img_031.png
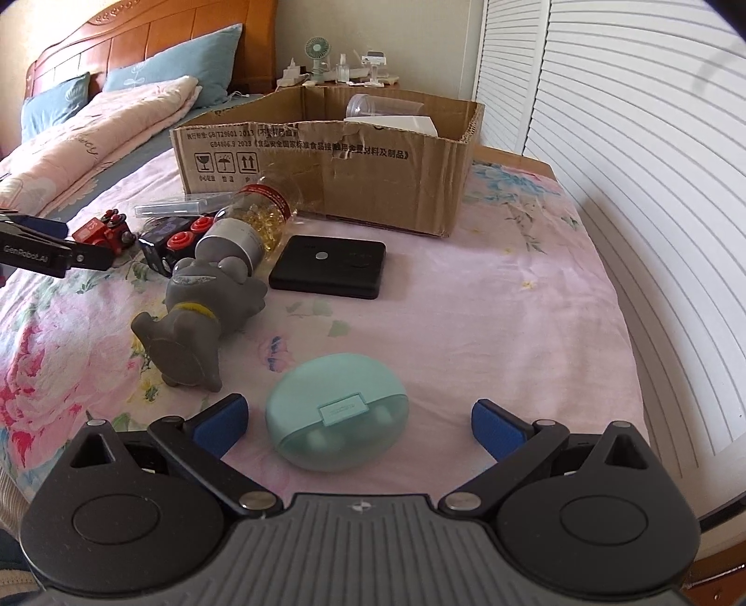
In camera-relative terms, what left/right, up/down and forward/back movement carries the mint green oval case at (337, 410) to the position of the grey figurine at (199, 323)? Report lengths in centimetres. 6.3 cm left, 3.3 cm up and 1.6 cm forward
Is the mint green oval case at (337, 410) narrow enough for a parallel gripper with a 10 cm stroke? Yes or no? Yes
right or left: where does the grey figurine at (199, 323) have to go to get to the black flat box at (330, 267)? Right
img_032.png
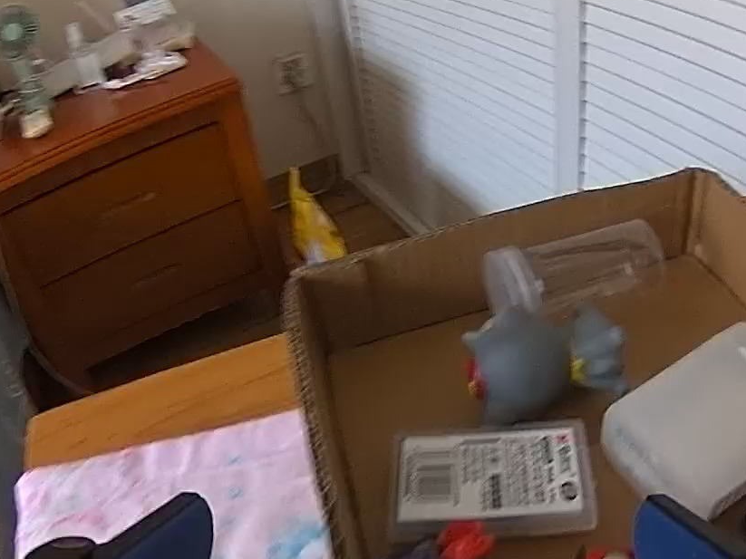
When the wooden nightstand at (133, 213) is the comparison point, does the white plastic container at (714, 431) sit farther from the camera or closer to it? Closer
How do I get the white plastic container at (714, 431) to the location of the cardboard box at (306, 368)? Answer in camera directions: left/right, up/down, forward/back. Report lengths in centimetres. 16.8 cm left, 2.5 cm up and 3.7 cm forward
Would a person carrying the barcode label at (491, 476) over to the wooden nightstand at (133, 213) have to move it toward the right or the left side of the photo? Left
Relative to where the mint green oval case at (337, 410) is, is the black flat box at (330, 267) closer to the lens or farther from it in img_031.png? Farther
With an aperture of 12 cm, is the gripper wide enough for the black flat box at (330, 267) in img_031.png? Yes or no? Yes
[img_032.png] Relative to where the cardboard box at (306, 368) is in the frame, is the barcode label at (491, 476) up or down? Down
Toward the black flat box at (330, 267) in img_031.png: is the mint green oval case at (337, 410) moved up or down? Up
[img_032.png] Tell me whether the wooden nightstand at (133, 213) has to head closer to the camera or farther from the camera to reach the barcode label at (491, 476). Closer
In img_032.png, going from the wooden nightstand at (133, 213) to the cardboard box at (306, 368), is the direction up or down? Down
